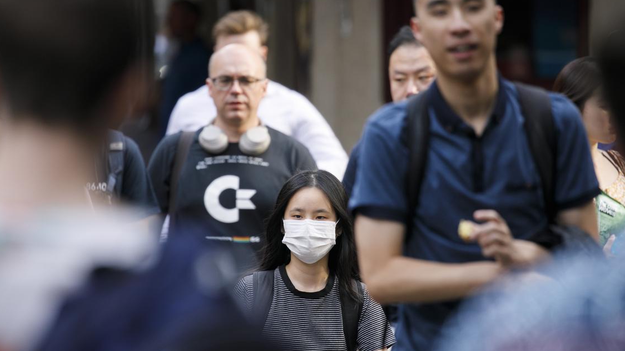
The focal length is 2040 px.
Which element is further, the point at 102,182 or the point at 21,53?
the point at 102,182

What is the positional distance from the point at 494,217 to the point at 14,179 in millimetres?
2451

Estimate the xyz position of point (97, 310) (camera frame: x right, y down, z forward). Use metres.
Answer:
(-0.27, 0.17, 2.60)

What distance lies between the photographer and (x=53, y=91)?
2895mm

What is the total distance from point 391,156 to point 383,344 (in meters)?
2.85

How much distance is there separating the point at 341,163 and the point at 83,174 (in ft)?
31.0

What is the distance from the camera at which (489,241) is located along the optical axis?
16.7 feet

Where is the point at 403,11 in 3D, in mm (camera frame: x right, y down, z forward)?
(893, -1599, 19935)

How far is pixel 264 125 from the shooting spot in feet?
39.5

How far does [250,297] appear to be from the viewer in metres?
9.50

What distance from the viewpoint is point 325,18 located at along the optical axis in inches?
802

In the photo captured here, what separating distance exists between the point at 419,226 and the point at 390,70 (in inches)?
244

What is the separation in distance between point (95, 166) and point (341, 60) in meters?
17.4

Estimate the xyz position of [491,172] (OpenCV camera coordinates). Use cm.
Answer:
(48, -1, 554)

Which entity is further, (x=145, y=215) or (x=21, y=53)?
(x=145, y=215)

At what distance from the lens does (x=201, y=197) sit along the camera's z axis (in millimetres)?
11230

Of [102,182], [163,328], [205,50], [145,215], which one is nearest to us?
[163,328]

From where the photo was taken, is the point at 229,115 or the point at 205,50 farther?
the point at 205,50

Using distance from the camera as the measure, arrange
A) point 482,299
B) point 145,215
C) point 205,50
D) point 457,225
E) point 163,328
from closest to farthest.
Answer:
point 163,328
point 482,299
point 457,225
point 145,215
point 205,50

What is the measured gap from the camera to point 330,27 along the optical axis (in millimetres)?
20352

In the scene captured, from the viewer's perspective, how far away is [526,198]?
551 centimetres

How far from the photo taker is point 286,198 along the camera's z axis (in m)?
10.2

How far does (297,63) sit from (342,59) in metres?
2.53
